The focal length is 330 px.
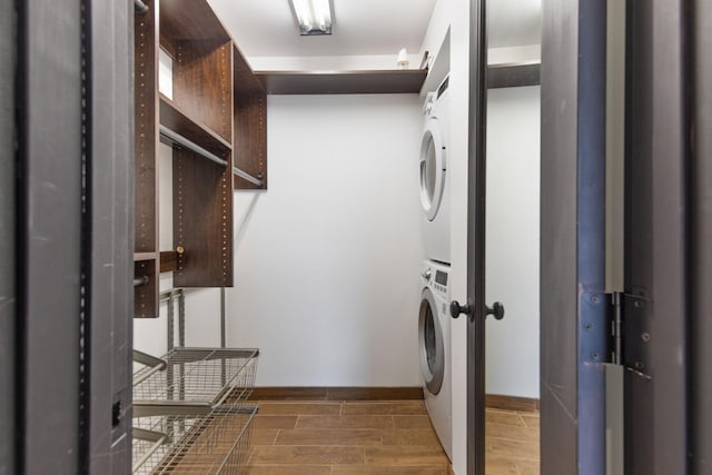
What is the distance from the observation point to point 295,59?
2.52m

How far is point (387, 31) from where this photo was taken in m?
2.21

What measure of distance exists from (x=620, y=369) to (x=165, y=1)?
1.88 meters

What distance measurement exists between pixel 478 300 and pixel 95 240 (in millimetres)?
966

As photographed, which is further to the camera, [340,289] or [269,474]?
[340,289]

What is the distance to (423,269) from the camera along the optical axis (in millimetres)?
2162

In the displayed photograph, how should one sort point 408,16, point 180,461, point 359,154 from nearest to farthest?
point 180,461 < point 408,16 < point 359,154

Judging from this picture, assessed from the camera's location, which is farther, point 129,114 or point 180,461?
point 180,461

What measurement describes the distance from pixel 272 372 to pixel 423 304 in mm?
1251

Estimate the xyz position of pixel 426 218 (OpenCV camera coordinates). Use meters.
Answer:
(0.44, -0.12, 2.08)

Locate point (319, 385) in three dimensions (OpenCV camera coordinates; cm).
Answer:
(-27, 110, 246)

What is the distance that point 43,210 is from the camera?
15.7 inches

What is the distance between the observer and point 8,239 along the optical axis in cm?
37

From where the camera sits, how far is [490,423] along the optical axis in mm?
1013

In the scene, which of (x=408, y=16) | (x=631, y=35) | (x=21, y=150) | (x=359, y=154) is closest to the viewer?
(x=21, y=150)

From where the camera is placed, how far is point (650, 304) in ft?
1.47

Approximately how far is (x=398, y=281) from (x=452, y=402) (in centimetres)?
99

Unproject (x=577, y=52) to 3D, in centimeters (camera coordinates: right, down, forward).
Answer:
(34, -29, 51)

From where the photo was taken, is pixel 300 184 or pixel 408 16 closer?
pixel 408 16

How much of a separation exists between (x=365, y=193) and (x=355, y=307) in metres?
0.86

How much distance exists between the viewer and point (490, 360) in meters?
1.01

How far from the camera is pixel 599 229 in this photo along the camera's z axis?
51 centimetres

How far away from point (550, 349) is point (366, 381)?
2077 millimetres
